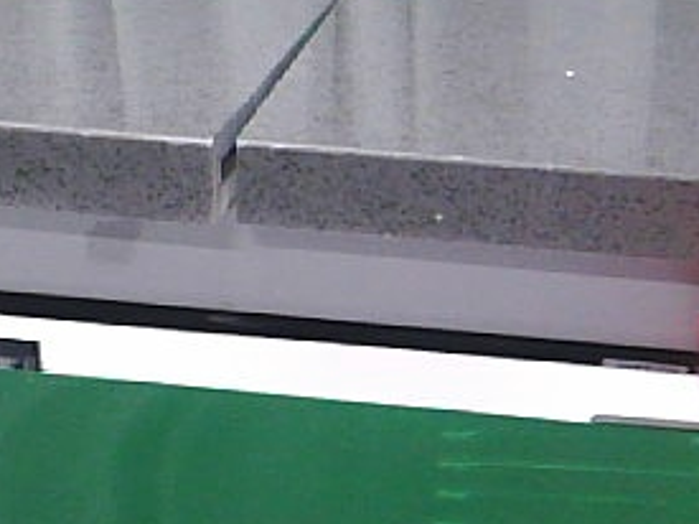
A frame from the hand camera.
Estimate how far from the lens the spot at pixel (596, 293) is.
(A) 22.0 inches
(B) 3.2 inches
(C) 6.1 inches
(D) 11.6 inches
-> A
The spot at pixel (186, 359) vs the spot at pixel (621, 497): how much deeper into the scene is the first?
(A) 1.8 inches
(B) 17.8 inches
(C) 8.3 inches
(D) 3.9 inches
-> C
Can you estimate how far the spot at pixel (621, 497) is from the spot at pixel (186, 359)?
(A) 10.2 inches
(B) 5.6 inches
(C) 3.1 inches
-> A
So how far away from us is the spot at pixel (590, 141) in this picture?
(A) 5.2 inches
(B) 22.2 inches
(C) 45.9 inches
(D) 10.7 inches
-> B
Where along the depth axis is the spot at pixel (196, 217), counting from the camera?
(A) 21.7 inches
(B) 35.4 inches
-> A
How far off is the spot at pixel (509, 428) from whoever took this picture?
(A) 6.8 inches
(B) 14.9 inches
-> B
